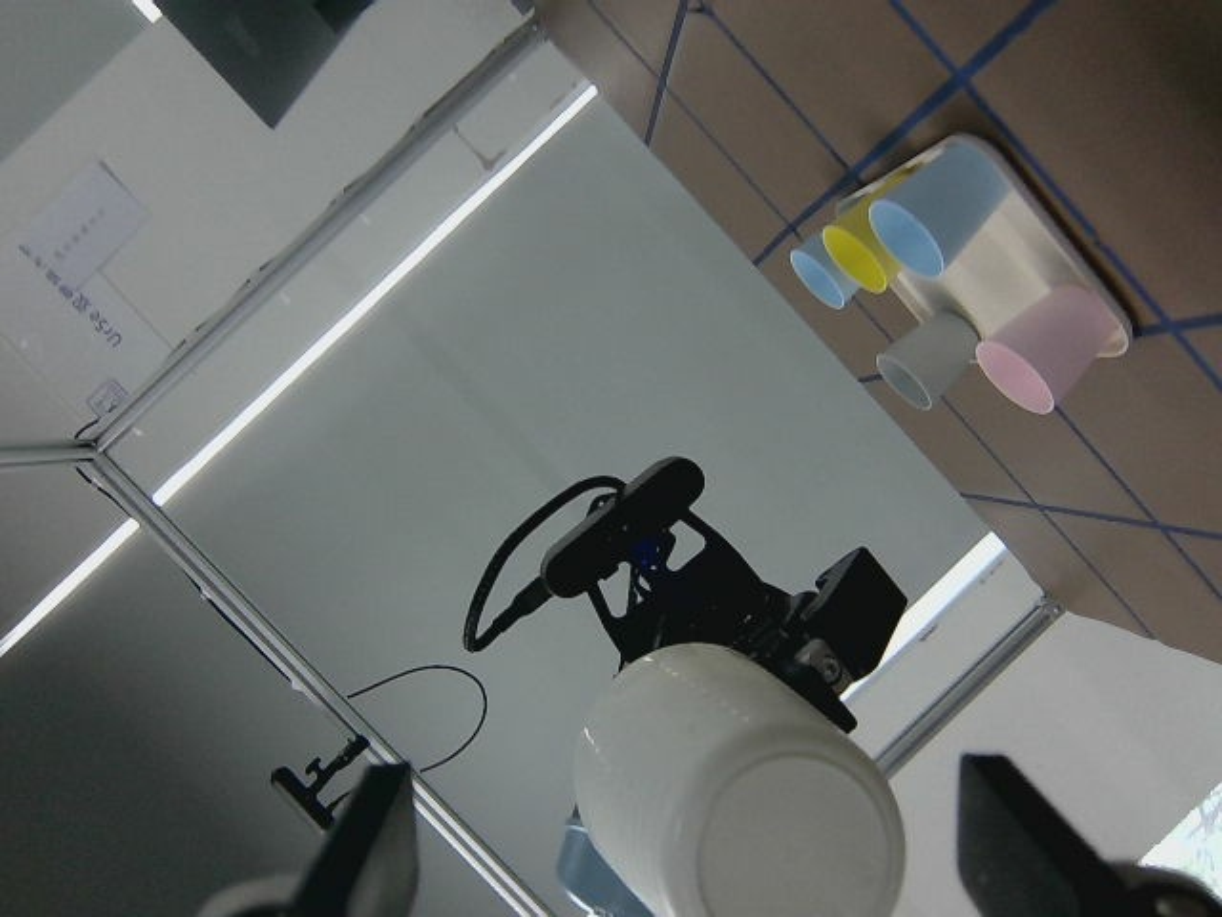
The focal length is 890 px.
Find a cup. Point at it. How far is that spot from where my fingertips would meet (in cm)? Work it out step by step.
Where the fingertips would meet: pixel (680, 781), depth ≈ 16.0 cm
Cup: pixel (940, 209), depth ≈ 64.6 cm
Forward = object depth - fingertip depth = 64.6 - 16.0 = 48.6 cm
Right of the fingertips ≈ 22.6 cm
Down from the fingertips ≈ -24.1 cm
Straight-line distance = √(forward² + right² + down²) = √(48.6² + 22.6² + (-24.1)²) = 58.8 cm
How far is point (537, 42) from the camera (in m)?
1.31
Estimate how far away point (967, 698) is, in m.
1.37
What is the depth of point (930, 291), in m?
0.91
